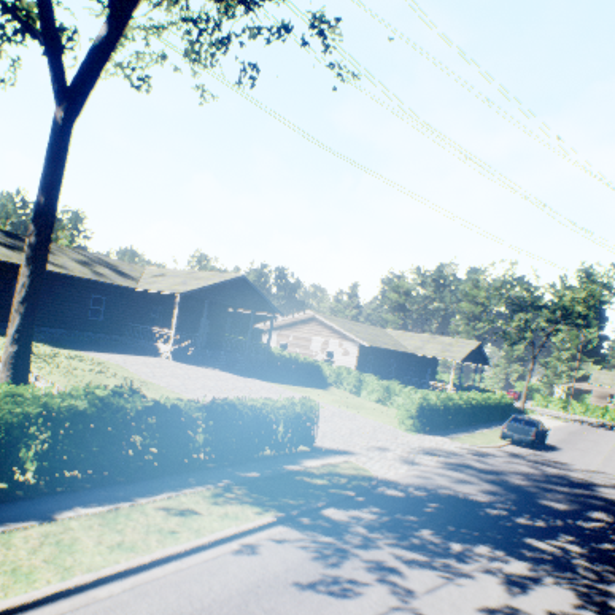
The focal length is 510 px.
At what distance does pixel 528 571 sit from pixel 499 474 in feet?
33.4

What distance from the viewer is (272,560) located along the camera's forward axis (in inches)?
345

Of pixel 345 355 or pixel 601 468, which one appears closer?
pixel 601 468

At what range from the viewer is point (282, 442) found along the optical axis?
17137mm

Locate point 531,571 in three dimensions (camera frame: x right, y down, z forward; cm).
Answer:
(465, 556, 1044)

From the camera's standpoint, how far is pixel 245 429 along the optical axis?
15.1 metres

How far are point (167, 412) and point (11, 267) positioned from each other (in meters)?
21.1

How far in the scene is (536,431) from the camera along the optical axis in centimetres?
2880

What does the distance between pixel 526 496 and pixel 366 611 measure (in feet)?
38.0

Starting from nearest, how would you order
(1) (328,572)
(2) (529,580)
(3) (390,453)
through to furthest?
(1) (328,572) < (2) (529,580) < (3) (390,453)

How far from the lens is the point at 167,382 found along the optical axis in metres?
24.8

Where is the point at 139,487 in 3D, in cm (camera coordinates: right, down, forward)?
(-386, 413, 1103)

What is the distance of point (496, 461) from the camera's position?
895 inches

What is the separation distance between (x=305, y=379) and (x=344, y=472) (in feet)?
82.4

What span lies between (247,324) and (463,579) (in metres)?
45.5

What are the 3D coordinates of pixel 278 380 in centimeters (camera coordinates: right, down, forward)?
(-215, 543, 3608)

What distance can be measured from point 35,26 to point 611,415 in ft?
235

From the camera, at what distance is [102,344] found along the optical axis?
3212 centimetres

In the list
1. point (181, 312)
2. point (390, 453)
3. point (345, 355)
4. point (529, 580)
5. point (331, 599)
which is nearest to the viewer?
point (331, 599)

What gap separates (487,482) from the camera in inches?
716

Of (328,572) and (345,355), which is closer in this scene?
(328,572)

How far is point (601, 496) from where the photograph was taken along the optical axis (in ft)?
62.8

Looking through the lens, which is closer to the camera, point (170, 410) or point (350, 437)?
point (170, 410)
